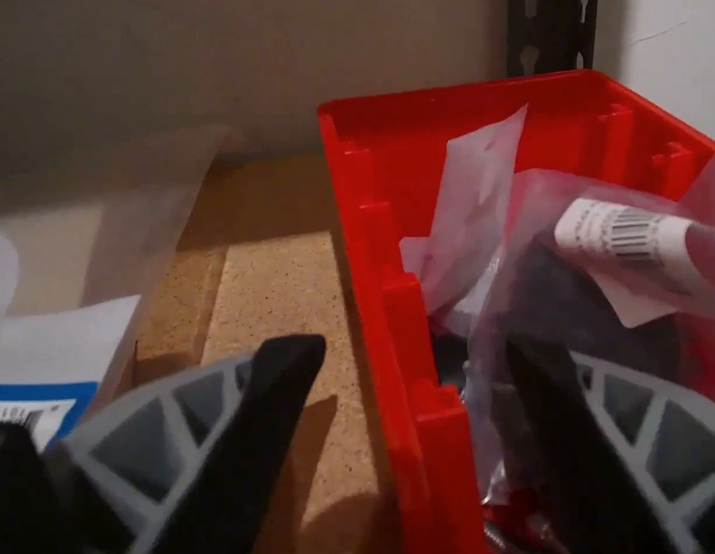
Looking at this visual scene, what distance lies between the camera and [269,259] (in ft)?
0.814

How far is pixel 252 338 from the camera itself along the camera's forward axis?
0.689ft

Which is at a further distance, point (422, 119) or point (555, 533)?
point (422, 119)

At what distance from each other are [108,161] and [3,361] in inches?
5.00

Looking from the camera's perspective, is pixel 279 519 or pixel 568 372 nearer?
pixel 568 372

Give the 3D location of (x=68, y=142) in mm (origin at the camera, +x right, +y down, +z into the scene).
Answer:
(-172, -76, 330)

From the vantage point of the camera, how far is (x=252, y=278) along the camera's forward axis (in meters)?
0.239

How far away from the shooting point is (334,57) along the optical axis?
0.315 meters

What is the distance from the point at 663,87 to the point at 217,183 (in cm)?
30.0

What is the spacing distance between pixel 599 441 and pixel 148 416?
2.75 inches

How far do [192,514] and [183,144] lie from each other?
0.201 metres

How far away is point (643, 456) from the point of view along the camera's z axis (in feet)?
0.254

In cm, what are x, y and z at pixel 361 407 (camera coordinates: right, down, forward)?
(0.1, 4.1, 17.8)

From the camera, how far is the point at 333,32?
12.08 inches

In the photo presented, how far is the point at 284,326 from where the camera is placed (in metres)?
0.213

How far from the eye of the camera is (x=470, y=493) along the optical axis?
8.8cm

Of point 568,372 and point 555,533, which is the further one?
point 555,533
